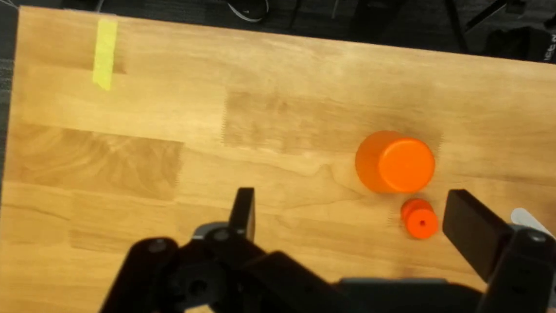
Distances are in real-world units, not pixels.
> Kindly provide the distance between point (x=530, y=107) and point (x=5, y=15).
62.8 inches
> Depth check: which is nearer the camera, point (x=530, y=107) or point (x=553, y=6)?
Point (x=530, y=107)
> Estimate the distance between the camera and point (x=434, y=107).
17.0 inches
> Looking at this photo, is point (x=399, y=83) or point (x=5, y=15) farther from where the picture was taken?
Point (x=5, y=15)
